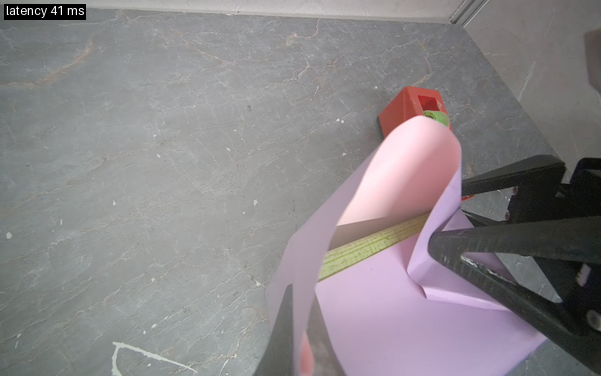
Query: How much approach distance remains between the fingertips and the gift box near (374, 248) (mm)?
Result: 29 millimetres
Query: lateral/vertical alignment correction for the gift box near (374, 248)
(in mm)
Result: Right: 44 millimetres, up: 1 millimetre
